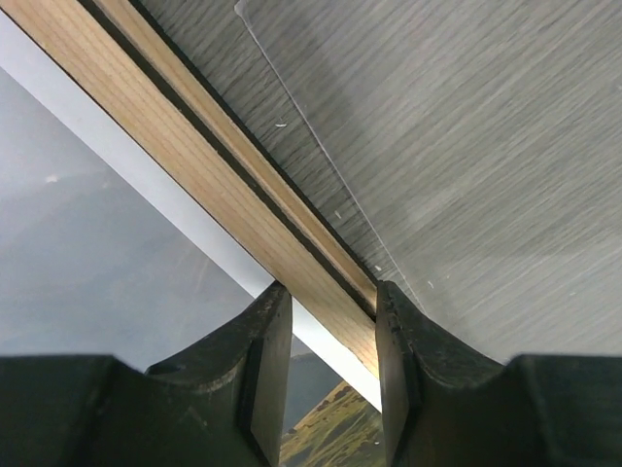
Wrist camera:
**How far into the scene is point <187, 216>, counting from the camera in cm? Digits only.**
13.7

**how about point <403, 217>, is it farther than 6 centimeters from the camera
(yes/no)**
Yes.

**What's the distance from my viewpoint to point <289, 287> in cm? Digits only.**
13.7

**Identify the one closer to the camera: point <357, 389> or point <582, 444>.**
point <582, 444>

**In this image, which is closer: point <6, 232> or point <605, 329>?**
point <6, 232>

**how far apart point <403, 217> and point <357, 389>
Answer in cm. Digits only.**
7.6

**I want to know how far point <605, 329> is from point <582, 444>. Answer in cm. Digits only.**
17.9

